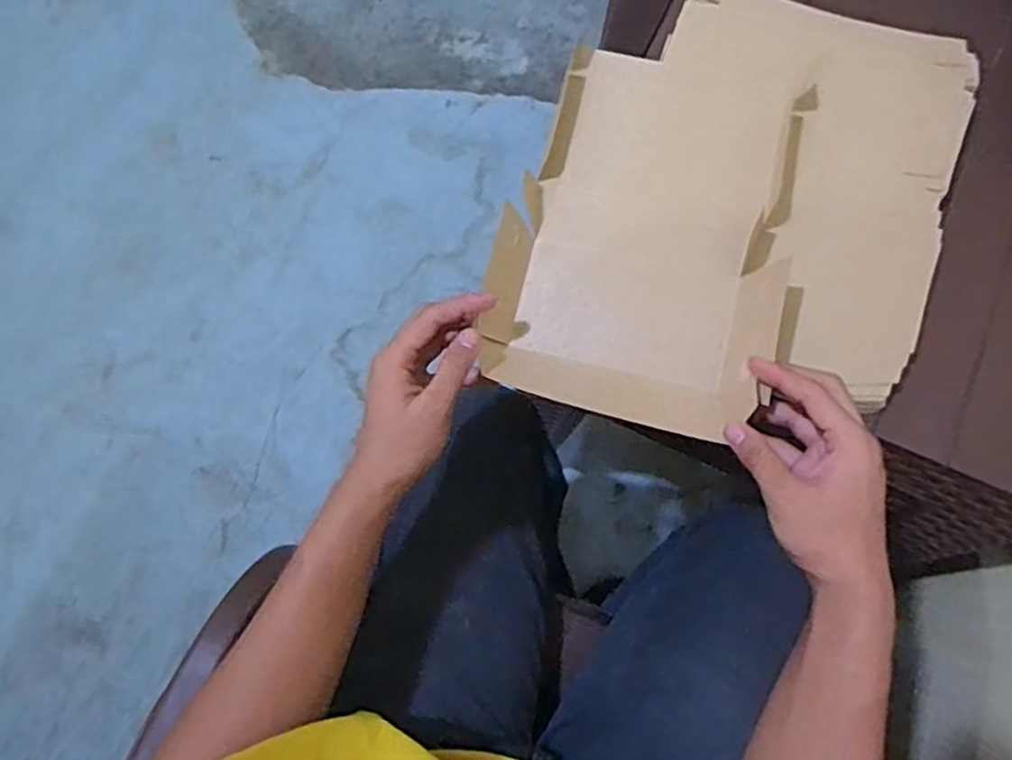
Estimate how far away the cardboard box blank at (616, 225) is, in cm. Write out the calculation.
Endpoints: (669, 67), (568, 405)
Physical size ~ 26.7 cm
Size in pixels = sqrt((669 - 568)**2 + (405 - 67)**2) = 353 px
Focal length ~ 720 px
Depth = focal length * physical size / size in pixels = 720 * 26.7 / 353 = 54.5 cm
